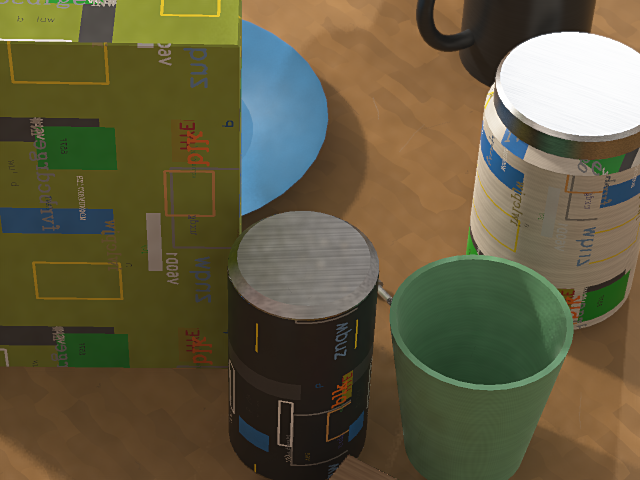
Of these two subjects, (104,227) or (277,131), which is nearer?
(104,227)

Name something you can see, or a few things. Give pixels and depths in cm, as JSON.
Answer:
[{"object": "cup", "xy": [481, 345], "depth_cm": 86.4}, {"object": "jar", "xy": [563, 169], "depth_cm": 84.1}]

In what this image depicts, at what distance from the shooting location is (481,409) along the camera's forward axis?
0.790 meters

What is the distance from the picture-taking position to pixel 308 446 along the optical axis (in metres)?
0.823

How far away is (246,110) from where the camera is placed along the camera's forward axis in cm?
103.2

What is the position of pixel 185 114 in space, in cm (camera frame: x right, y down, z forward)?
(-5.8, -5.4, 77.9)

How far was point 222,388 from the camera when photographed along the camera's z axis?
889mm

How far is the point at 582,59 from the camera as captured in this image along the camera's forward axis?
870mm

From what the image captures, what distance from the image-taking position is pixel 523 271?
32.69 inches

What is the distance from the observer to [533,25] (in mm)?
1019

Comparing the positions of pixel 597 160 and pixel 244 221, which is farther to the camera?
pixel 244 221

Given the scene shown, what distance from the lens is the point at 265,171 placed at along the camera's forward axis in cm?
98.4

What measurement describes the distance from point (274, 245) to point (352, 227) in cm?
3.6

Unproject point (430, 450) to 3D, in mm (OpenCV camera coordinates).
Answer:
(51, 97, 831)

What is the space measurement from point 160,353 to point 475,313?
0.157 m

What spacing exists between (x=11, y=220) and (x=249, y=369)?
0.130 metres

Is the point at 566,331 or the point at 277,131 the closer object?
the point at 566,331

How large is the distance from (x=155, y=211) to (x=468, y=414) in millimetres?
168
